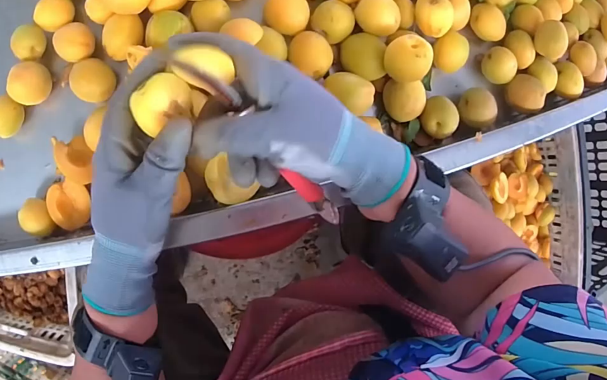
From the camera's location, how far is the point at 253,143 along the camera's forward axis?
24.2 centimetres

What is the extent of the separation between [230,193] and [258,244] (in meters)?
0.210

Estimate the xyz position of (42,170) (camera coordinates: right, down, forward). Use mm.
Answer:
(-277, -12, 351)

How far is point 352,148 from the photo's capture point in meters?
0.255

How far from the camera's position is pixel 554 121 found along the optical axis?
38.9 cm

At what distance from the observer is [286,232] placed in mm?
534

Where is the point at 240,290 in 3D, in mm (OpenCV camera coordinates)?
(-128, 212, 795)

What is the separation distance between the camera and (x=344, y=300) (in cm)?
46.1

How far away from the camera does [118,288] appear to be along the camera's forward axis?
25.1 cm

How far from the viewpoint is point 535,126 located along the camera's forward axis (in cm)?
38.3

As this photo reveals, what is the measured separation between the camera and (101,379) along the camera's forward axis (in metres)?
0.257

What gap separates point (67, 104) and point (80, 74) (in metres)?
0.063

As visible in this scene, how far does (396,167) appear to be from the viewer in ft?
0.878

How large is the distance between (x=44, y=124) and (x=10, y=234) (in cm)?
13.6

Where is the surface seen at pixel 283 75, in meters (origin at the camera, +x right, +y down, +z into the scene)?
(-0.013, -0.073, 0.243)

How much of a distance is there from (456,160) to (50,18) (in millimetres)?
440
